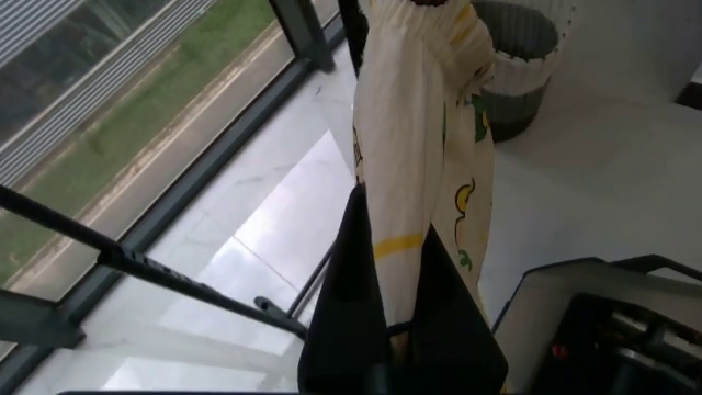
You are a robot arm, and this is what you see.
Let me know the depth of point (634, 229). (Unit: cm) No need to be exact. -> 86 cm
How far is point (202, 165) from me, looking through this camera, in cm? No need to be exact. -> 117 cm
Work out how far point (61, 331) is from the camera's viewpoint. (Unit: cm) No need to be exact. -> 96 cm
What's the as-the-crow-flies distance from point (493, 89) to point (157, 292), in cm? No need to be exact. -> 107 cm
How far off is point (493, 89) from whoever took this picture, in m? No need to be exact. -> 0.85 m
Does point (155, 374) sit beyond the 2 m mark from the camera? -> No
